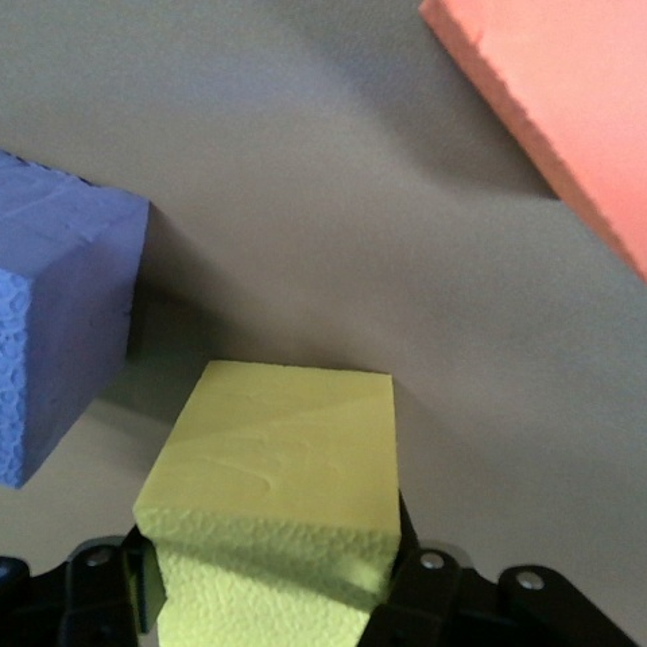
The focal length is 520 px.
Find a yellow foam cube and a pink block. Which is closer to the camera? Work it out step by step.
Yellow foam cube: at (266, 508), depth ~ 11.8 cm
Pink block: at (616, 93), depth ~ 7.0 cm
Compare the depths: 7.0 < 11.8
Closer to the camera: pink block
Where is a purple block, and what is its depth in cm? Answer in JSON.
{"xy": [8, 256], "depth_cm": 10.0}
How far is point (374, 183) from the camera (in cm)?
13.8
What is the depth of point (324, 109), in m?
0.131
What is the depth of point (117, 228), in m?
0.132
